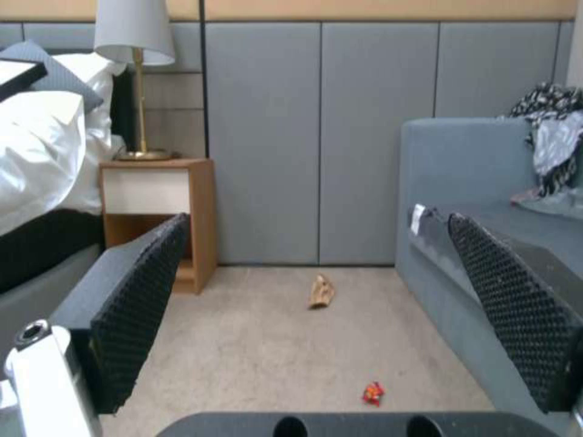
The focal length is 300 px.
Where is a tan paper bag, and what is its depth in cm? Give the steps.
Location: (321, 291)
Edges: (319, 307), (326, 278)
Apparent span = √((326 − 319)² + (307 − 278)²) = 30 px
Actual span ≈ 13.5 cm
Distance from the camera = focal length × actual span ÷ apparent span = 300 × 13.5 ÷ 30 = 135.0 cm
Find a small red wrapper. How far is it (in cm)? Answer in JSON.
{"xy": [372, 392], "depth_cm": 74.7}
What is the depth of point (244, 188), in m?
1.523
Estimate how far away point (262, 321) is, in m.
1.101
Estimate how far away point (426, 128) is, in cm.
126.9
